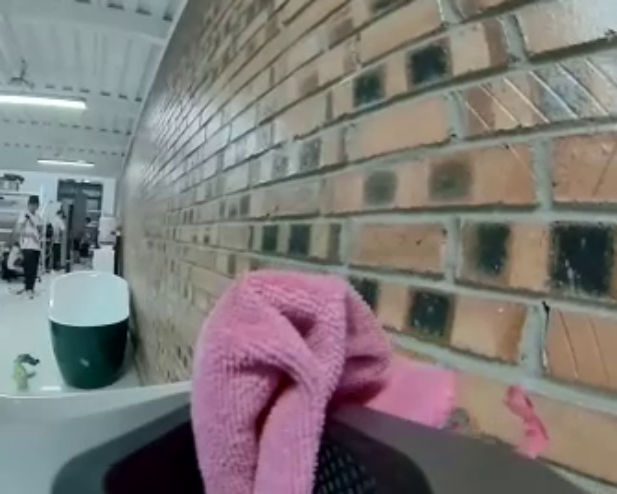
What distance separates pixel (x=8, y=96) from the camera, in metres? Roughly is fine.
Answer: 1.6 m
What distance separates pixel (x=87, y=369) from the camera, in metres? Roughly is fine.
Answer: 1.4 m
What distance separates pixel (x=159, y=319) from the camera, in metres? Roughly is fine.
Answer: 1.1 m
